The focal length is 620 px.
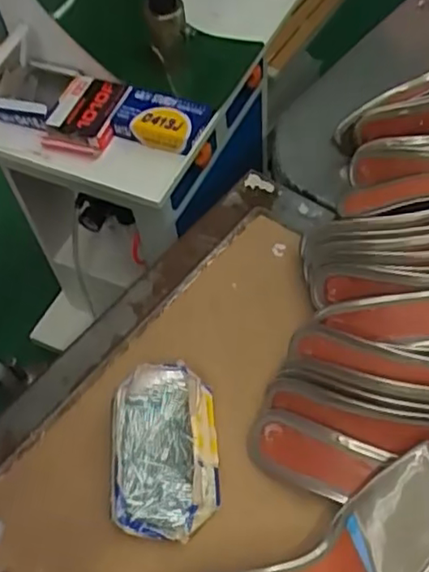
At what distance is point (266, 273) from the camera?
23.20 inches

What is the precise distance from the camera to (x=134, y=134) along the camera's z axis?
2.657 ft

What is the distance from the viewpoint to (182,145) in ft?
2.587

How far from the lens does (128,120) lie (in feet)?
2.645

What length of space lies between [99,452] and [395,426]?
0.786ft

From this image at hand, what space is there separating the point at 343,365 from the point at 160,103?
0.472 m

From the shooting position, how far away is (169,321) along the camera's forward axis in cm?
58.0

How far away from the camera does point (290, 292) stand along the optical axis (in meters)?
0.589

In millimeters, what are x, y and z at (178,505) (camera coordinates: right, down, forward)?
(-27, 165, 471)

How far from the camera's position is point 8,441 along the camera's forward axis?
0.513 m

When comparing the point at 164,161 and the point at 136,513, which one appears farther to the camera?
the point at 164,161

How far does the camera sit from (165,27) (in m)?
0.808

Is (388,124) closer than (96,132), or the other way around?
(388,124)

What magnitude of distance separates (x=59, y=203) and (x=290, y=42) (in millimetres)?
492

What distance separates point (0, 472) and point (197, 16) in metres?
0.778

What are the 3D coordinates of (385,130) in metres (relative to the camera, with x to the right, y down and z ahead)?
(0.165, -0.150, 0.597)

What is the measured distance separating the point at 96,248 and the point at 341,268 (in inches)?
26.29

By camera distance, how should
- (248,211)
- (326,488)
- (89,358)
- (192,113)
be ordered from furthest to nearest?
(192,113), (248,211), (89,358), (326,488)

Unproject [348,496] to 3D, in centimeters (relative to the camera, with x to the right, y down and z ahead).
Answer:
(9.6, 15.0, 44.7)

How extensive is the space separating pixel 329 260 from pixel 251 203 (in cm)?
12.9

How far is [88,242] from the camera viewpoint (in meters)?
1.105

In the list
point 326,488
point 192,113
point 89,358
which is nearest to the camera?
point 326,488
